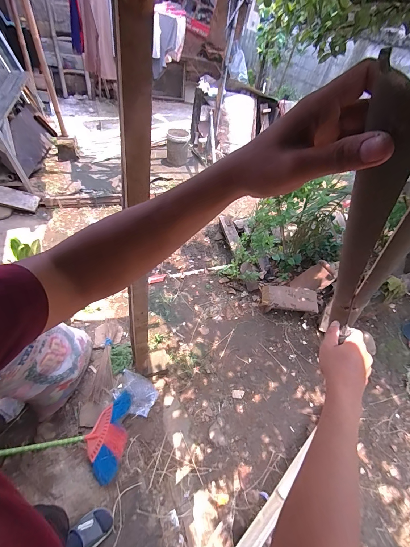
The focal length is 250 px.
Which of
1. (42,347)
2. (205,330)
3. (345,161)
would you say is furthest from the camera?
(205,330)

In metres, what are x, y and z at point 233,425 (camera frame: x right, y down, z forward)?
(0.163, 0.880, 1.501)

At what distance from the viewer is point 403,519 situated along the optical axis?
1295mm

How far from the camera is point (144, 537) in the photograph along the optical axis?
1.10 metres

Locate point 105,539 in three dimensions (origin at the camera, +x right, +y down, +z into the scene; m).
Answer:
(-0.410, 1.095, 1.074)

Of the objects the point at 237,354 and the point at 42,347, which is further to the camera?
the point at 237,354

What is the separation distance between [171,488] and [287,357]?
3.449 ft

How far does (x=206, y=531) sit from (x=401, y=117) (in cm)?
162.3

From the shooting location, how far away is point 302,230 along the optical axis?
8.038 feet

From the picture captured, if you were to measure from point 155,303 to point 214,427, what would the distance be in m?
0.96

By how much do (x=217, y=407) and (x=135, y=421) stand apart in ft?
1.57

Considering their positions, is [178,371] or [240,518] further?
[178,371]

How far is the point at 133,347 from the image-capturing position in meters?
1.37

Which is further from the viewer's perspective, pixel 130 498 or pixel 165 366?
pixel 165 366

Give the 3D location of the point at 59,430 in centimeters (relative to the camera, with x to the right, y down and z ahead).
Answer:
(-72.8, 78.2, 128.6)

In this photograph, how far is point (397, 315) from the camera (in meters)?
2.11

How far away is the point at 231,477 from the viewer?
1.33 m

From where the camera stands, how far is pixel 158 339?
1.77 metres

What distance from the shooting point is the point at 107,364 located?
1527 millimetres

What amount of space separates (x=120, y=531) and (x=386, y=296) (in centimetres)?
202.4

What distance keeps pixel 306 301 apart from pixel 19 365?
1.76 meters

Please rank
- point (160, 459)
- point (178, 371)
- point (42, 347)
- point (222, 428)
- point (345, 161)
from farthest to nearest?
point (178, 371) > point (222, 428) > point (160, 459) > point (42, 347) > point (345, 161)

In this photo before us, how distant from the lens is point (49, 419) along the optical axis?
4.325 ft
